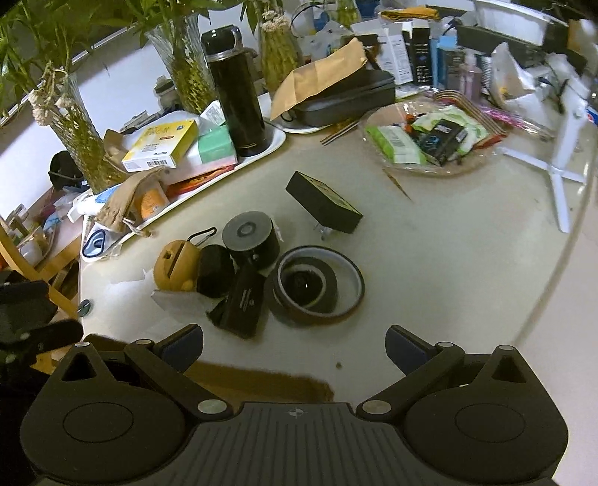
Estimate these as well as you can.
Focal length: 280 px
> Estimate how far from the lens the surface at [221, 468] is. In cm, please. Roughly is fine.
Approximately 4 centimeters.
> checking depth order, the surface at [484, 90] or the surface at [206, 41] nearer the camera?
Closer: the surface at [206, 41]
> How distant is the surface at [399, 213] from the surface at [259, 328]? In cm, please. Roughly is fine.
~22 centimeters
